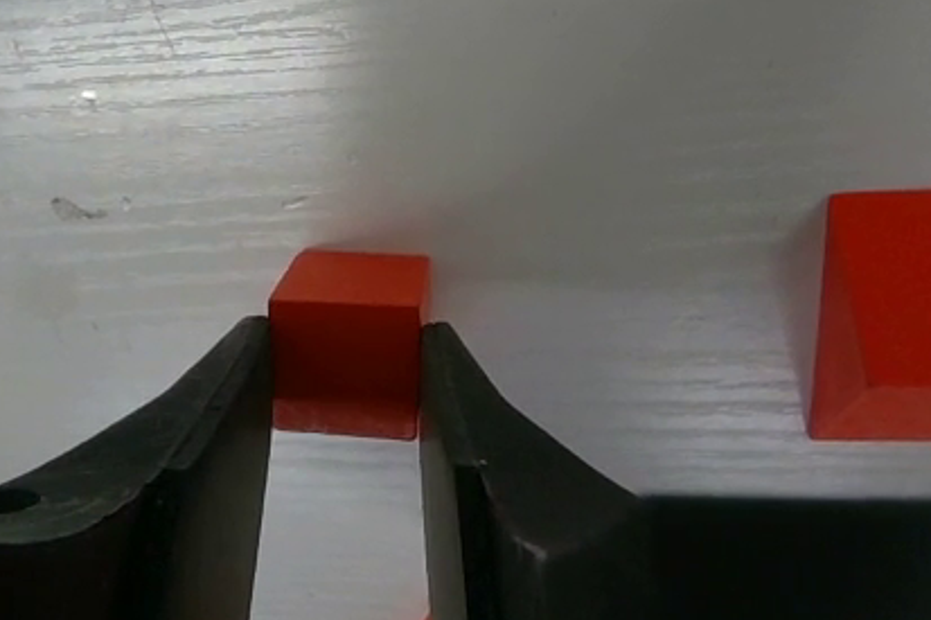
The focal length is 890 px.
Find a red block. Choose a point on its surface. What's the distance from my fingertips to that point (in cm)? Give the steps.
Where the fingertips would meet: pixel (345, 341), depth: about 14.9 cm
Red block: pixel (925, 352), depth: about 13.6 cm
Ahead = object depth - fingertip depth = 13.6 - 14.9 = -1.3 cm
Right of the fingertips: about 9.1 cm
Down from the fingertips: about 0.0 cm
Distance = sqrt(ahead^2 + right^2 + down^2) = sqrt((-1.3)^2 + 9.1^2 + 0.0^2) = 9.2 cm
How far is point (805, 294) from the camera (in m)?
0.16
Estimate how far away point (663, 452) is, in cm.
17.0
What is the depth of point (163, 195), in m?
0.17
